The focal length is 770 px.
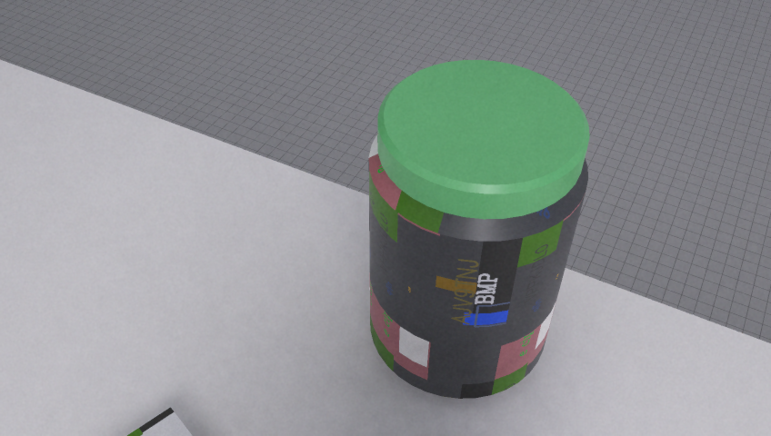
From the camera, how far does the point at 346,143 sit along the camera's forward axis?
1431 millimetres

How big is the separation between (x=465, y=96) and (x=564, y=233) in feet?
0.191

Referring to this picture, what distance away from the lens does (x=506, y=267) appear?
258 millimetres

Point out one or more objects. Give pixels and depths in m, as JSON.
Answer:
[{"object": "jar", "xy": [471, 222], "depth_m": 0.248}]

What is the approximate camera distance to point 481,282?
10.32 inches

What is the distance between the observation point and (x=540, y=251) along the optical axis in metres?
0.258

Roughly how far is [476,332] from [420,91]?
90mm

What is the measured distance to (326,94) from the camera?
1.536 meters

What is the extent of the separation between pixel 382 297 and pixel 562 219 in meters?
0.080

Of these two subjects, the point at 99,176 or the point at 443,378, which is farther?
the point at 99,176

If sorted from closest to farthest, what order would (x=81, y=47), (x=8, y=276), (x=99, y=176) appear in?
(x=8, y=276) → (x=99, y=176) → (x=81, y=47)

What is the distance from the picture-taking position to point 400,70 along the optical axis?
1.595 metres

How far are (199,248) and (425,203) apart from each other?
168 mm

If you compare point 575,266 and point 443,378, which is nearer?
point 443,378

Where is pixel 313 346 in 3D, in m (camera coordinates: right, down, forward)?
(-0.032, 0.056, 0.339)

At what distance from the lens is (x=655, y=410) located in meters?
0.319

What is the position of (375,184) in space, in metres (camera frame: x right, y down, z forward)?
(-0.003, -0.011, 0.265)

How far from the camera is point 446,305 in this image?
274 millimetres
